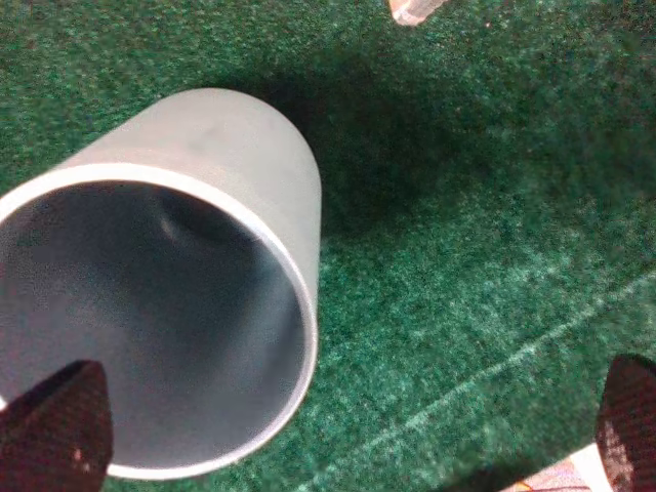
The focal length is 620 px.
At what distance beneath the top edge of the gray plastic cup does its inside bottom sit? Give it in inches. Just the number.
4.0
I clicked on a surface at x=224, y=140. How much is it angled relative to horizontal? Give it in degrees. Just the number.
89
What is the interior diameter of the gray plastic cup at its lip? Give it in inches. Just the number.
2.6
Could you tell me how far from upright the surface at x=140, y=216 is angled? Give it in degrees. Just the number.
6
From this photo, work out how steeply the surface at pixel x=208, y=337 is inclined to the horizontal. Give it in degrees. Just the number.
87
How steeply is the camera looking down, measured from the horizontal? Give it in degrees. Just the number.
67
